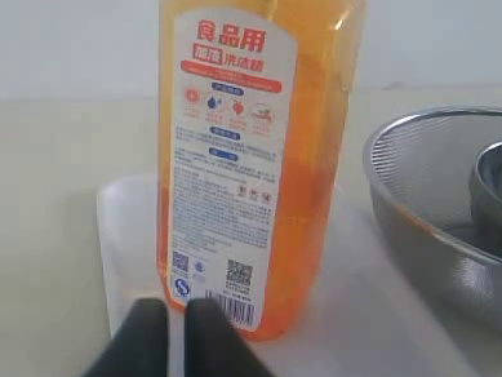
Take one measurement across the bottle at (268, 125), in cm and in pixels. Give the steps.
True size ≈ 9.5 cm
Endpoints: (159, 106), (340, 138)
Size in the image = √((340 - 159)² + (138 - 106)²) = 184 px
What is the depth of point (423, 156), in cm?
48.3
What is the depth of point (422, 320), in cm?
40.2
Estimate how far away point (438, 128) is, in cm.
48.9
